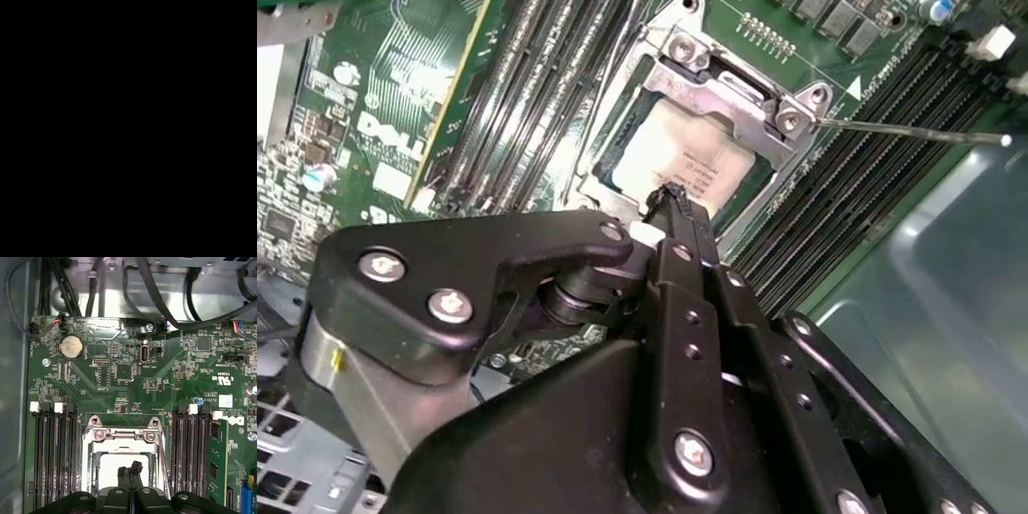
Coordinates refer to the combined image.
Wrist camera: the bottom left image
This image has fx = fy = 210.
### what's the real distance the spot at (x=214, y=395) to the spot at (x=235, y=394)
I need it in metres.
0.02 m

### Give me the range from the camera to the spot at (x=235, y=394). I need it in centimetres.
21 cm

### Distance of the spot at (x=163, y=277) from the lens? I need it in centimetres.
22 cm

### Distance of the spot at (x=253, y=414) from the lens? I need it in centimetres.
21 cm

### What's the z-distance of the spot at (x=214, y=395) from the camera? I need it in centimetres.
21 cm

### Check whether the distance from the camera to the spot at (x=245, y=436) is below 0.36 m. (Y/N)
Y

